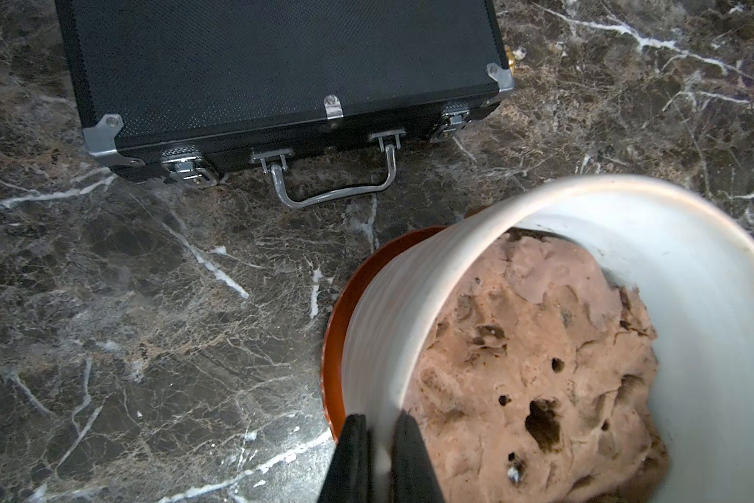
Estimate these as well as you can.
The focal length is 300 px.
Before approaching the black case at (208,84), the arm must first move 4.4 inches left and 3.7 inches up.
From the fingertips, the distance to the metal handle at (348,192) comes to 7.7 inches.
The approach depth from the fingertips to the black case at (208,84) is about 6.2 inches.
